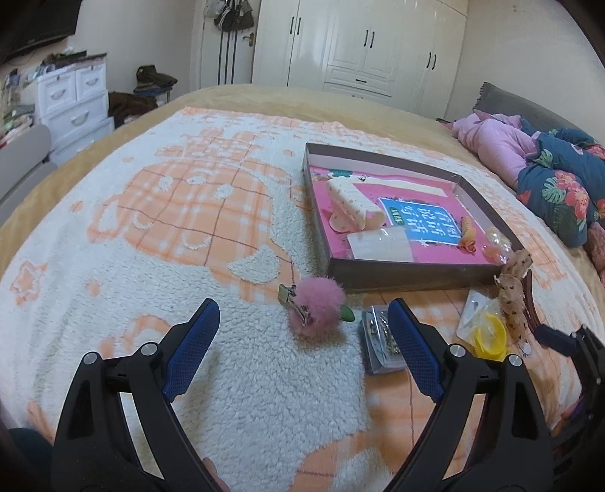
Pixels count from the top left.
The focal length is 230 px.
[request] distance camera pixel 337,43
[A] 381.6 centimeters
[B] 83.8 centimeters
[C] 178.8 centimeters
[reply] [C]
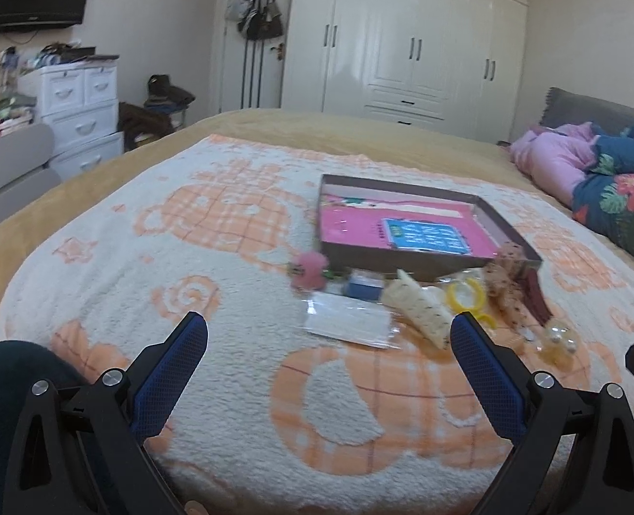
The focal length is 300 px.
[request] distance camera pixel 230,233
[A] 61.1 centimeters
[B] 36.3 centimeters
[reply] [B]
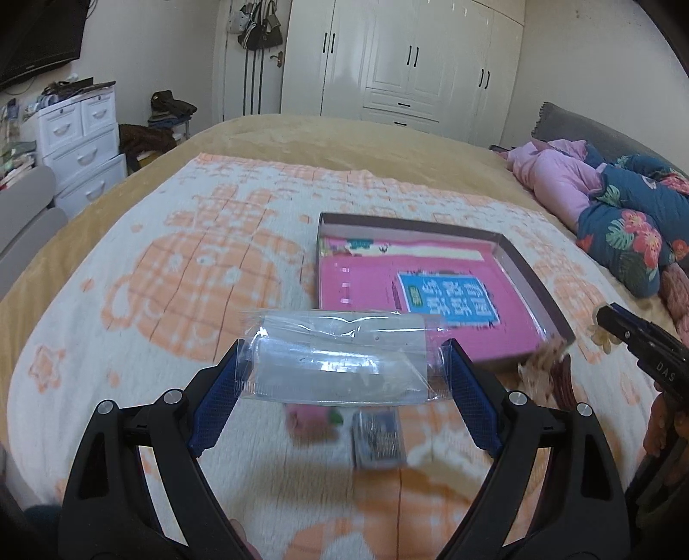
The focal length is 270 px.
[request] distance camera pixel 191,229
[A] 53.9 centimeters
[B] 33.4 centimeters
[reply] [B]
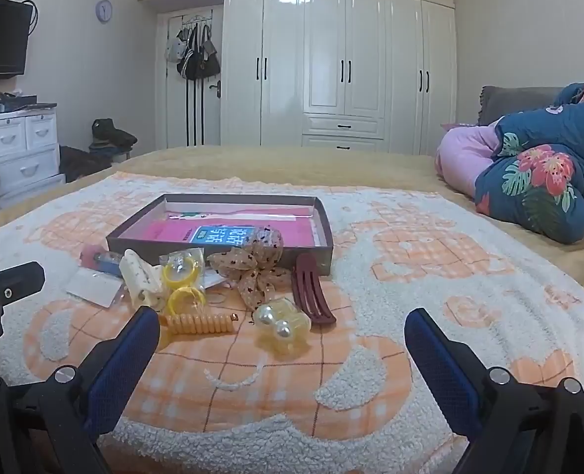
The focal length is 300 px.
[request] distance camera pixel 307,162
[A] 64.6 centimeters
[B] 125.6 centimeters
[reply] [B]
